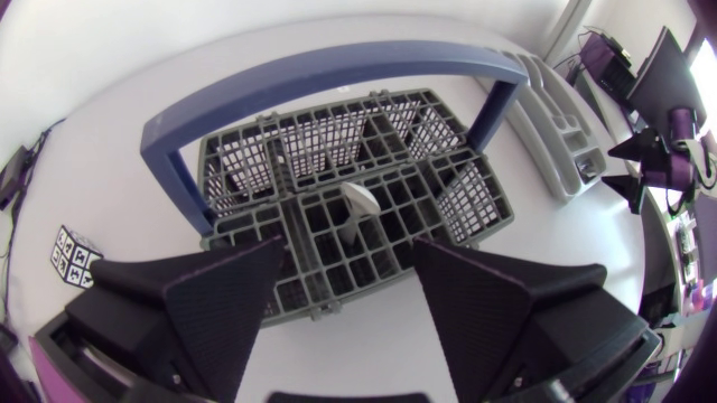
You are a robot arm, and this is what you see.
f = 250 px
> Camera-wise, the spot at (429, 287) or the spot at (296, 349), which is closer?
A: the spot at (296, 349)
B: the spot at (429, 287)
B
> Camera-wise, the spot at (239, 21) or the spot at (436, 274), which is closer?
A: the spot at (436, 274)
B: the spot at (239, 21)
A
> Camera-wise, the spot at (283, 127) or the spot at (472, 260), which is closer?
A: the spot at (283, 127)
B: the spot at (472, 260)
B
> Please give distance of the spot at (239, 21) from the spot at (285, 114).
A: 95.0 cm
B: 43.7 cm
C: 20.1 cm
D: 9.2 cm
B
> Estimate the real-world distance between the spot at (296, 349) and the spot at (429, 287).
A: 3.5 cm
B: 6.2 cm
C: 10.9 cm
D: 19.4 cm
D
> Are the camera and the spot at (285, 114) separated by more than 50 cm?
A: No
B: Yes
A
